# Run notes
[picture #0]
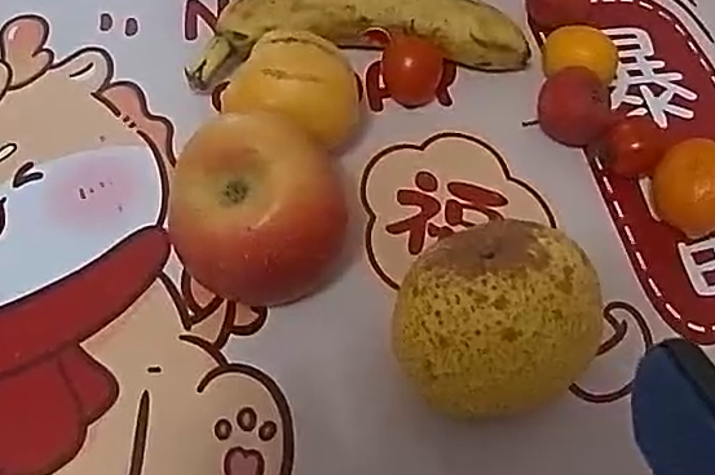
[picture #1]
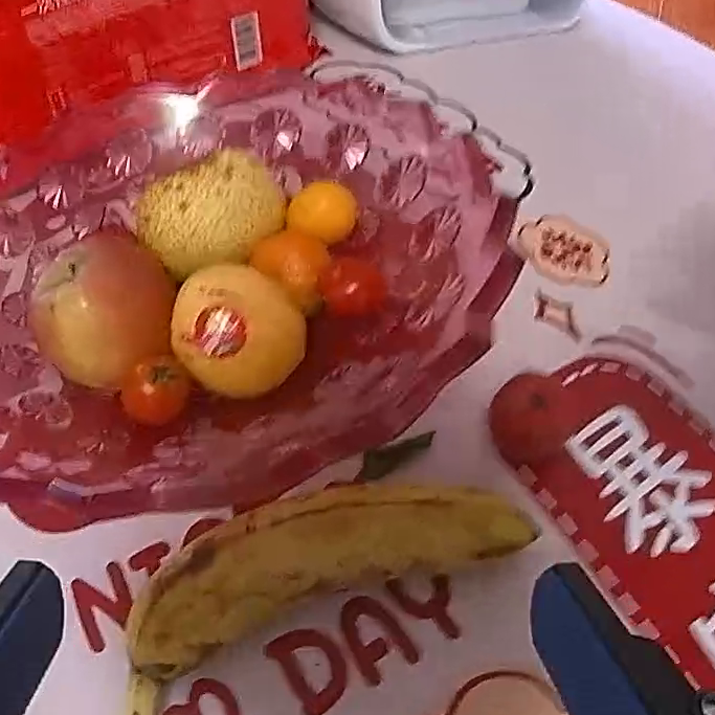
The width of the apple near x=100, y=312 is 6.1 cm.
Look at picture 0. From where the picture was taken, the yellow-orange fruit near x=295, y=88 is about 30.9 cm away.
